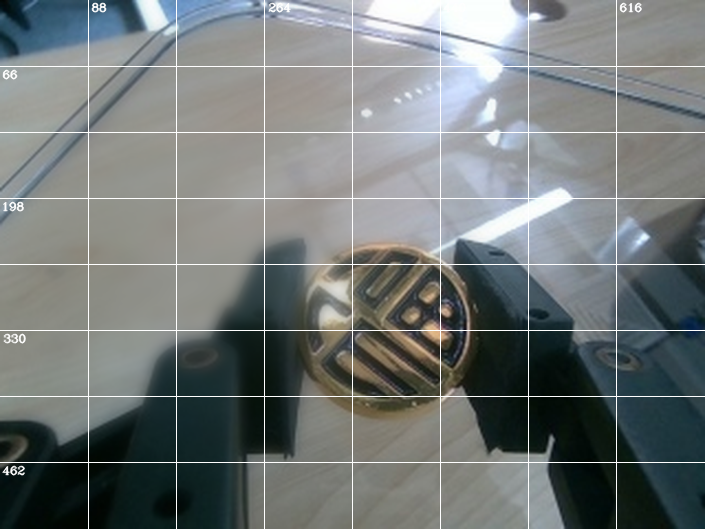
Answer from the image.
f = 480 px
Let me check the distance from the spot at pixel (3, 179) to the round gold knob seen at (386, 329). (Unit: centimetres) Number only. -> 26.9
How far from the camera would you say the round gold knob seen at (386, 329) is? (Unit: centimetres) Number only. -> 9.2
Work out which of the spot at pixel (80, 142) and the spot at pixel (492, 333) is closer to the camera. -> spot at pixel (492, 333)
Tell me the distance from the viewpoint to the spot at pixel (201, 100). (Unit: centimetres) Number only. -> 31.0
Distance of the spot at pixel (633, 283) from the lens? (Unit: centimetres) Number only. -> 25.0
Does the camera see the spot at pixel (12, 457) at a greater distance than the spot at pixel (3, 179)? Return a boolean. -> false
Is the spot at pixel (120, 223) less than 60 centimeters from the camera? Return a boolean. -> true
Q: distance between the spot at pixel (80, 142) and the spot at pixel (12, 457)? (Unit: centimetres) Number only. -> 27.5
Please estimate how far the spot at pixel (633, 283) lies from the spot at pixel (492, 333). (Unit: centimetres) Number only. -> 20.4
